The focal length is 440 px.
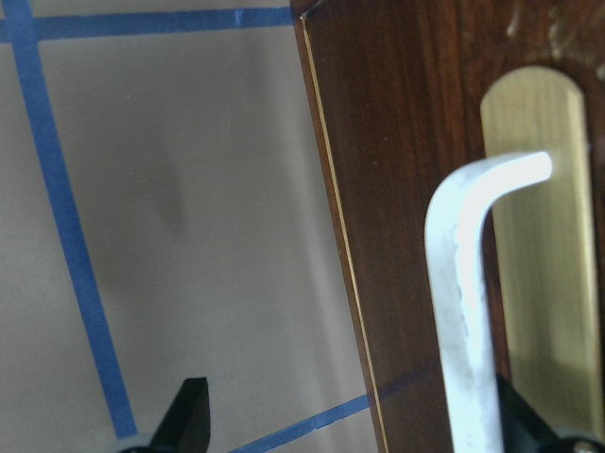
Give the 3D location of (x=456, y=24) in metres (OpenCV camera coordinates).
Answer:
(0.047, -0.064, 0.137)

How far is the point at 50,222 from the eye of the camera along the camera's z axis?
0.21 meters

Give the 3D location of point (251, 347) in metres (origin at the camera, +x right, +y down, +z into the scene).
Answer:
(-0.031, 0.069, 0.253)

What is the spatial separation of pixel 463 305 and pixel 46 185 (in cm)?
18.9

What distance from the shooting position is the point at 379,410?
276mm

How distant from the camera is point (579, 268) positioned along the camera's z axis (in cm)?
11.3

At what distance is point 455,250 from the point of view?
4.33 inches

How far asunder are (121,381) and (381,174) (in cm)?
16.9

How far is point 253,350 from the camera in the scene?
0.832 feet

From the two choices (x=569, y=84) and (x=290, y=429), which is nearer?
(x=569, y=84)

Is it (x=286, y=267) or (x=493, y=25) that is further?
(x=286, y=267)

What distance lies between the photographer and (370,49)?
184 millimetres

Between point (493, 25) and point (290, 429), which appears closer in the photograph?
point (493, 25)

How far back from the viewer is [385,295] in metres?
0.23

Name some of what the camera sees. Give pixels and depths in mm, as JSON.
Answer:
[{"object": "drawer", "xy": [406, 236], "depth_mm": 197}, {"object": "brass-coloured plate", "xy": [548, 236], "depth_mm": 119}]

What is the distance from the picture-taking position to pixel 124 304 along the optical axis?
0.732 feet

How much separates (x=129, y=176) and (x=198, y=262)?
0.186 ft

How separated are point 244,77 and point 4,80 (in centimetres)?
11.0
